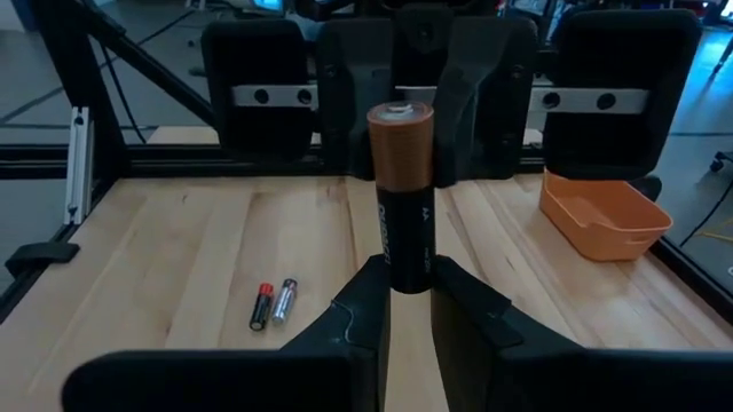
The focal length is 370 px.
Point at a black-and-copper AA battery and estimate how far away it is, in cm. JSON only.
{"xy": [401, 119], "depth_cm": 8.5}
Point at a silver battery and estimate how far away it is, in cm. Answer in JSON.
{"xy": [283, 303], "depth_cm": 35.9}
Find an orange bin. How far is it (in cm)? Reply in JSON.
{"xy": [607, 200], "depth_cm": 52.7}
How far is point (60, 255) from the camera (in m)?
0.398
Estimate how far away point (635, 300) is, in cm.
40.8
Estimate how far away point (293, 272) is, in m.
0.411
